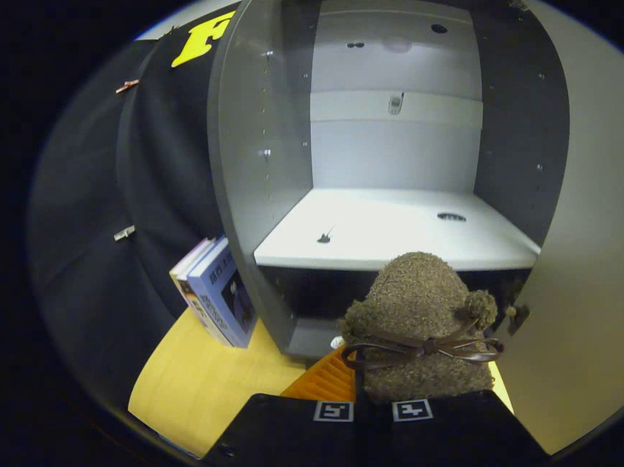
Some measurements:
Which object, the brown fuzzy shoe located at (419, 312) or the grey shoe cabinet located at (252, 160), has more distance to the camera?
The grey shoe cabinet sits farther back.
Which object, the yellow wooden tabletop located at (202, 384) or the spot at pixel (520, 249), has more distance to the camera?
The yellow wooden tabletop located at (202, 384) sits farther back.
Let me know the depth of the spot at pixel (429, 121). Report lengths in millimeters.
359 mm.
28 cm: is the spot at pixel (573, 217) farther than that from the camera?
no
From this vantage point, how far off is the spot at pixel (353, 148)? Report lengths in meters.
0.43 m.
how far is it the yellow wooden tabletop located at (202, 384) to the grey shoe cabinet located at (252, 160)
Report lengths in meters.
Roughly 0.49 m.
